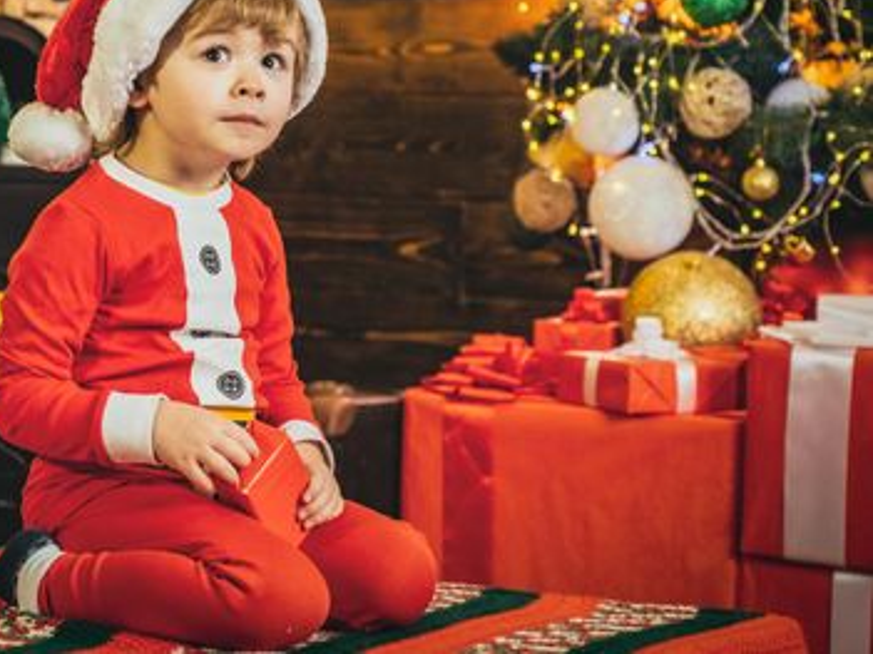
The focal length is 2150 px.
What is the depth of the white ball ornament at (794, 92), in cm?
371.9
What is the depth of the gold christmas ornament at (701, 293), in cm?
360.7
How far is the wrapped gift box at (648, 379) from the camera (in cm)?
336.7
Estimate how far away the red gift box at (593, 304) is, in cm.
387.3
